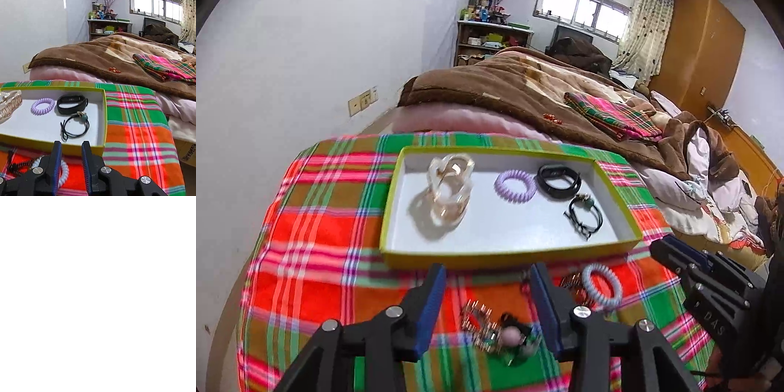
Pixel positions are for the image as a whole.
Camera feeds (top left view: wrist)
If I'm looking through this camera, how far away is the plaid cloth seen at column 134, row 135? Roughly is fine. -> Maybe 0.22 meters.
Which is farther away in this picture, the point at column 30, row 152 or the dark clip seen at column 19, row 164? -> It would be the point at column 30, row 152.
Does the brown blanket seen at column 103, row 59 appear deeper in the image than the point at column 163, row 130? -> Yes.
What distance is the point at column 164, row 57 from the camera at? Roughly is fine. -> About 0.88 meters.
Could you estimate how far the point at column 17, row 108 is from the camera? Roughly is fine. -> Approximately 0.26 meters.
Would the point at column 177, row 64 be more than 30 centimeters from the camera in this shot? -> Yes.
